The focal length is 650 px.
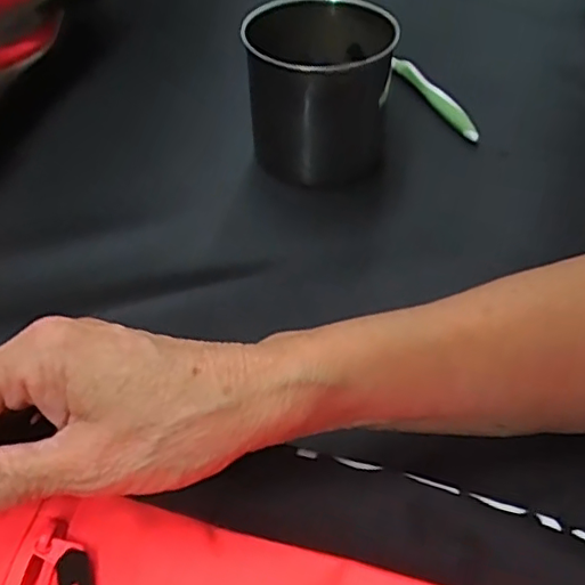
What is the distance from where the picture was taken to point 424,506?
258 mm

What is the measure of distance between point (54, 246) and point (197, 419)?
0.243 m

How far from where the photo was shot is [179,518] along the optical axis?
0.832 feet

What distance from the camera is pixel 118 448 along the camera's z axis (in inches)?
8.58

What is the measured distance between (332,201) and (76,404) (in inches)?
11.12

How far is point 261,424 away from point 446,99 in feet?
1.206

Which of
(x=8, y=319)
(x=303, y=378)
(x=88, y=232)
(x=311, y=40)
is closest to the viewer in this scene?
(x=303, y=378)

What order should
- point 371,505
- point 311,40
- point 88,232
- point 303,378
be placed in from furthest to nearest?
point 311,40, point 88,232, point 371,505, point 303,378

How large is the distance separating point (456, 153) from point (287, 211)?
150mm

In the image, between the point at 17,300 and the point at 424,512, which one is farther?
the point at 17,300

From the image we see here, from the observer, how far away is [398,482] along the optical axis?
0.265 m

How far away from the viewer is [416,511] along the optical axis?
257mm

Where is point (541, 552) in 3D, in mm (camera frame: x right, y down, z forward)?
(99, 103, 252)

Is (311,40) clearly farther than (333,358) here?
Yes

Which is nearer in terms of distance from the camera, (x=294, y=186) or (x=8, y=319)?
(x=8, y=319)

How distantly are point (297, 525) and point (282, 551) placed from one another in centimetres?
1.1

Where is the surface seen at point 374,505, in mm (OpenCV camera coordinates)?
(33, 86, 259)

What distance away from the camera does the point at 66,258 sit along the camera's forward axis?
1.370 feet

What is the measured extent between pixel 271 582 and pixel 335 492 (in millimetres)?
42

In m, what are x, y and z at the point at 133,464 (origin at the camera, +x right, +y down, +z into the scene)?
(-0.053, 0.058, 0.219)

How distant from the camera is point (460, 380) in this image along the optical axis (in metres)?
0.258

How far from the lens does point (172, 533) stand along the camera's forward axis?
9.85 inches

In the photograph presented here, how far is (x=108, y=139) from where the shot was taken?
457mm
